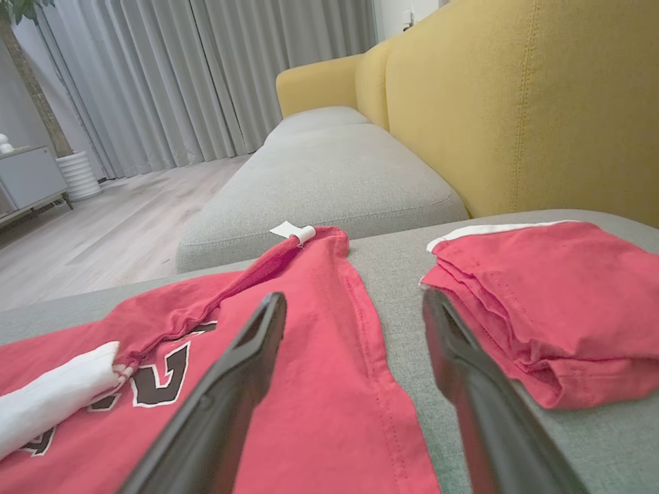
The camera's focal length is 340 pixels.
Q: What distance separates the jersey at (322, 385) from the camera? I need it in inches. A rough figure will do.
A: 7 inches
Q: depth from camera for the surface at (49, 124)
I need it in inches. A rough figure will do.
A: 110 inches
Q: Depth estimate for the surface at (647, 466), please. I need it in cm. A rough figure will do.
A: 13 centimetres
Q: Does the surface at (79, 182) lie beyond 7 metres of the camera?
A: nope
